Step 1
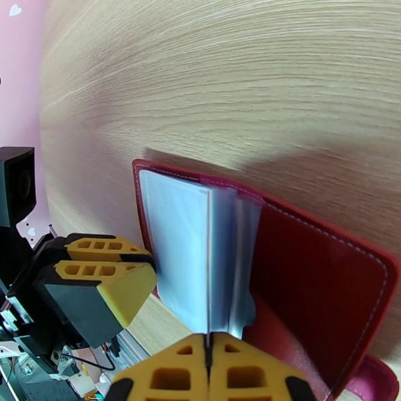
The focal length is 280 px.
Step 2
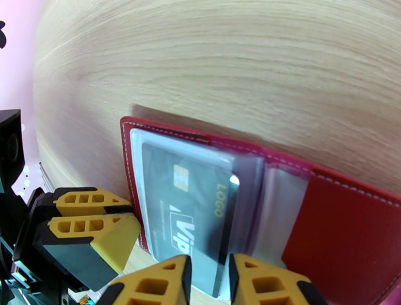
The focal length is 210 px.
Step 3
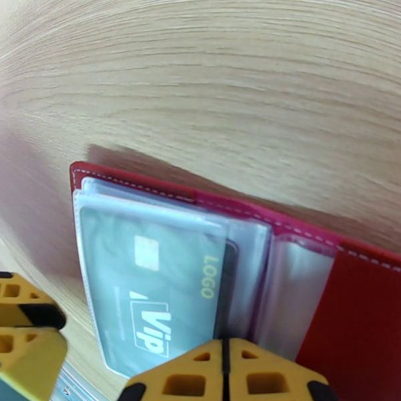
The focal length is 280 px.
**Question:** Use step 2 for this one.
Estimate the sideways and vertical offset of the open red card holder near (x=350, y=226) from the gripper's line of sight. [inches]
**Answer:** 1.8 inches to the right, then 1.5 inches up

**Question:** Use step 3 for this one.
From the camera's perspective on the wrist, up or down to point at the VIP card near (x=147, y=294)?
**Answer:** Up

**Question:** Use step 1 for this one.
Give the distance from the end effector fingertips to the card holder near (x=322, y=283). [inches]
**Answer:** 1.7 inches

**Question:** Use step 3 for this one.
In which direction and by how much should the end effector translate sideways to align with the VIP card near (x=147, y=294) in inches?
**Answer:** 1.1 inches to the left

